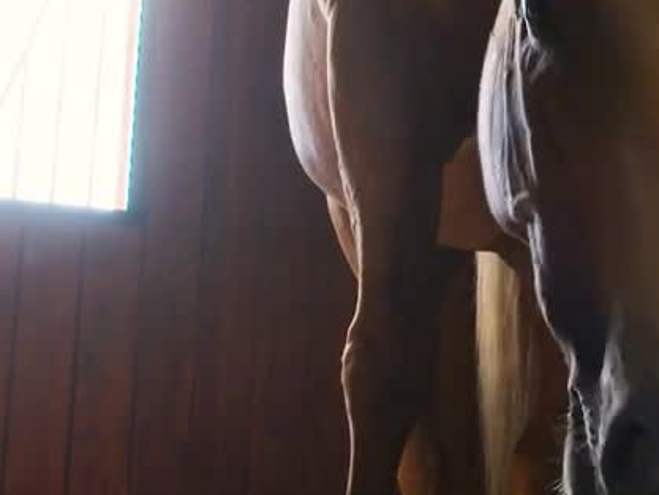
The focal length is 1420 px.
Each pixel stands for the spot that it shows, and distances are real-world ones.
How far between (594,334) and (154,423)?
241 cm

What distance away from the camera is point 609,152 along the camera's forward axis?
1.06 m

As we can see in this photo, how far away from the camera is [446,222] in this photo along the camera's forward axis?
2045 millimetres

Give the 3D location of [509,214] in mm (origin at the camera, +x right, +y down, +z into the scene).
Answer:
(179, -33, 1402)

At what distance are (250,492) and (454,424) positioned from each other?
3.83 feet

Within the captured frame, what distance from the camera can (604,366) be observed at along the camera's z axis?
1.05 m

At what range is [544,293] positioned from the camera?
1.17 meters

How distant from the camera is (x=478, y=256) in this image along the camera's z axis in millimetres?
2401

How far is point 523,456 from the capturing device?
2.21 m

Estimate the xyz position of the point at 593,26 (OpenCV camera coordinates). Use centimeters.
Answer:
(21, -17, 110)

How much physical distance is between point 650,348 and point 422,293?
2.63 ft

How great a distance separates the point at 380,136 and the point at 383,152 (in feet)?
0.06

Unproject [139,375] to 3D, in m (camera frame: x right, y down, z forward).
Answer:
(-0.44, 0.30, 3.44)

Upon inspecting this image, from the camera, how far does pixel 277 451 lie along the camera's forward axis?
3.44 metres

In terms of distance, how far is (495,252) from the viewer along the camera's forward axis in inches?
83.4

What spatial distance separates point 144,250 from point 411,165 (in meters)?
1.83

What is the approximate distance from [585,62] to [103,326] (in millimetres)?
2476

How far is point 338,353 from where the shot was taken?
11.5 feet
